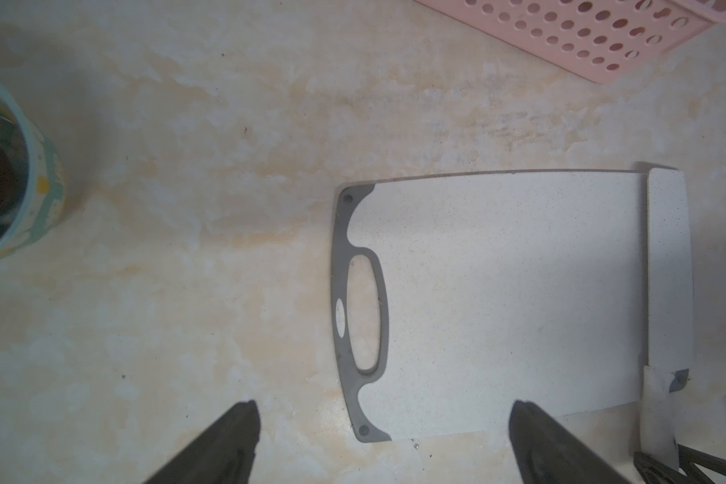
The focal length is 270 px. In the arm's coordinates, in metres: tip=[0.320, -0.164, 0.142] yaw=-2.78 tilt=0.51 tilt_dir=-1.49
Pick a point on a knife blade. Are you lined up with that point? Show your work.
Knife blade: at (669, 268)
Where the gripper would land: (347, 319)
Gap right in the picture ~ 0.309 m
Gap up in the picture ~ 0.036 m
Picture right, in the arm's axes = (cos(yaw), sin(yaw)) = (cos(-2.78), sin(-2.78)) = (-0.935, -0.354)
Picture up, in the arm's axes = (-sin(yaw), cos(yaw)) = (0.354, -0.935)
Move = gap right * picture right + gap up * picture up = 0.309 * (-0.935, -0.354) + 0.036 * (0.354, -0.935) = (-0.276, -0.143) m
Goal = tip + move = (0.320, -0.164) + (-0.276, -0.143) = (0.044, -0.307) m
Length of the move = sqrt((-0.276)**2 + (-0.143)**2) = 0.311 m
Lined up (within 0.02 m)? 0.311 >= 0.02, so no
